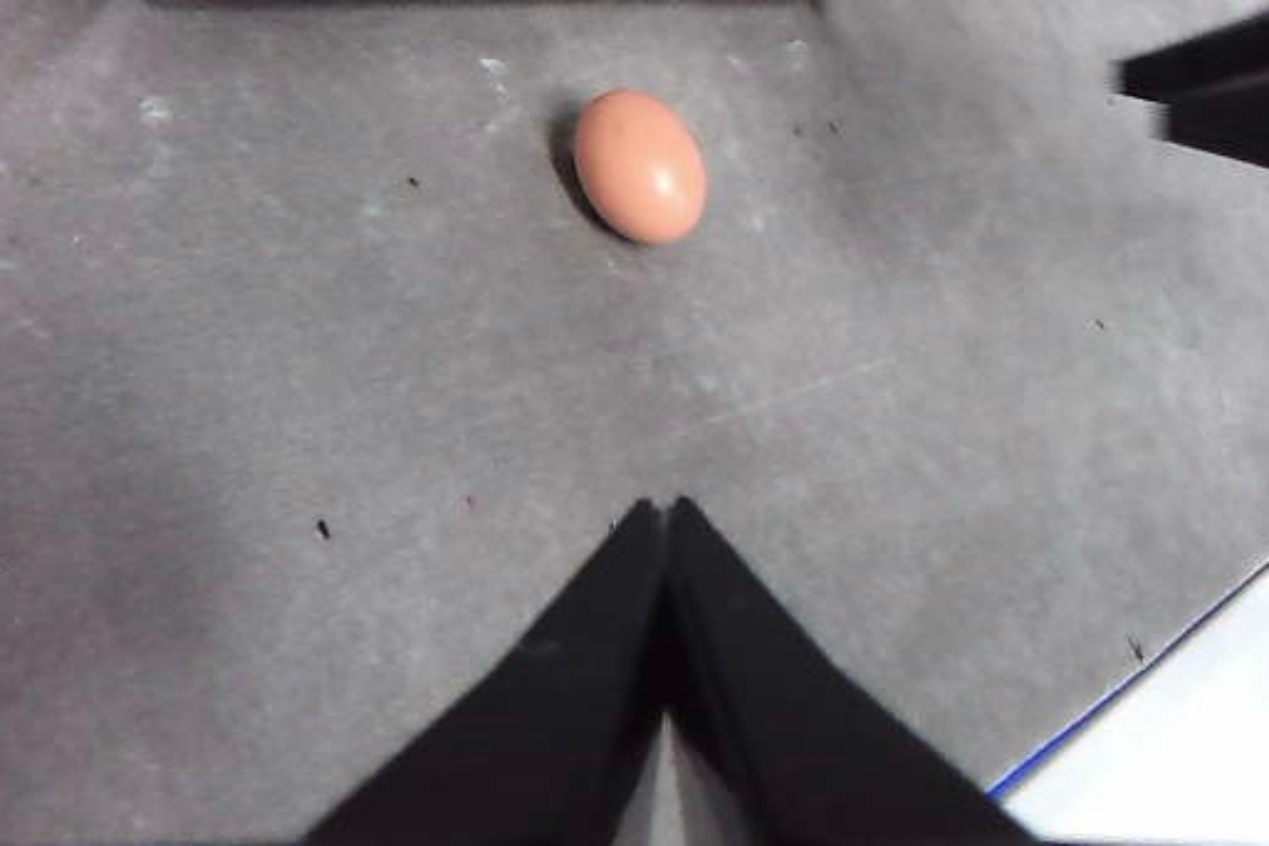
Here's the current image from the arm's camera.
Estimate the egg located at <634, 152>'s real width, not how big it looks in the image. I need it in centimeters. 4.4 cm.
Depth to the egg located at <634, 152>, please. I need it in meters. 0.394 m.
